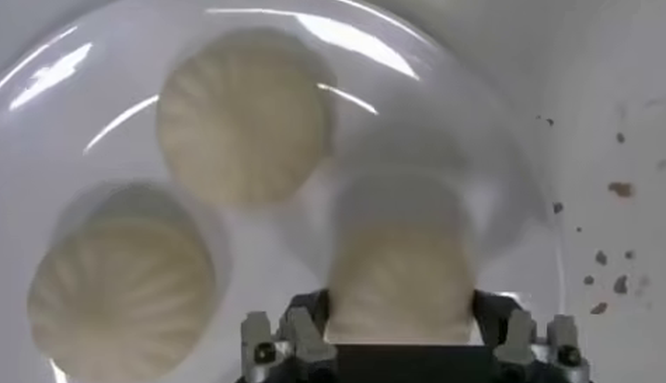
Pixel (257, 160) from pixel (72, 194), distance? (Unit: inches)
4.4 in
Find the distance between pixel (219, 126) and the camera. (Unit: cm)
24.6 cm
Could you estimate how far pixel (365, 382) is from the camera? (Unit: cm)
14.5 cm
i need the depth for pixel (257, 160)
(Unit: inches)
9.7 in
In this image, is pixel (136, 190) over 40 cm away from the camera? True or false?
false
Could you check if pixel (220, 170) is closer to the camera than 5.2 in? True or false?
false
